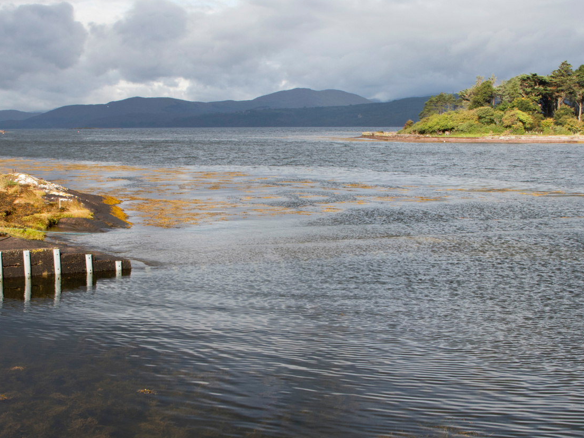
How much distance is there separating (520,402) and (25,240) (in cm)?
1838

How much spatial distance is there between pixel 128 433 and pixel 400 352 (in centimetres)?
565

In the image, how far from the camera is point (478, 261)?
2102 centimetres

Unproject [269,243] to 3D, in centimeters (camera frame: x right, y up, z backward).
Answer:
(-93, -104, -2484)

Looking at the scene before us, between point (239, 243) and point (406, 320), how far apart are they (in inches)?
464

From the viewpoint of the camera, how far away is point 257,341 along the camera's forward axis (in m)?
12.7

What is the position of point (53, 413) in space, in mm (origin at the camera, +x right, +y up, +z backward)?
(-3886, -3171, -9633)

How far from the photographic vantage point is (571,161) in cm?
7578

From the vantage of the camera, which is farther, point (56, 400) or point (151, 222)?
point (151, 222)

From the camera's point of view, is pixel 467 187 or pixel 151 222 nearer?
pixel 151 222

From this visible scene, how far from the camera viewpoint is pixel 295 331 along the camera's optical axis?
530 inches

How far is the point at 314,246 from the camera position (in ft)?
79.4

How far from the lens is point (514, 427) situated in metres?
8.55

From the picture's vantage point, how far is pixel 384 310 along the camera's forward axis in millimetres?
15161

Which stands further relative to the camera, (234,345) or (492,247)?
(492,247)

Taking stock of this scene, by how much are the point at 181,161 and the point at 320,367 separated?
236 feet

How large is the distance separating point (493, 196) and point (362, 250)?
2260cm

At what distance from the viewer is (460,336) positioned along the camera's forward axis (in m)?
13.0

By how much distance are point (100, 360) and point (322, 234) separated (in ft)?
51.9

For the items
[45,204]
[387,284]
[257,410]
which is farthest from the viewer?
[45,204]

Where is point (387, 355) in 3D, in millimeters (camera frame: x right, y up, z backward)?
(1953, -2787, -11857)

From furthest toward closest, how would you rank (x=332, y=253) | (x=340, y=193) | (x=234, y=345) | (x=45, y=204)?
(x=340, y=193), (x=45, y=204), (x=332, y=253), (x=234, y=345)

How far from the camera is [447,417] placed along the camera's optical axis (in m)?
9.00
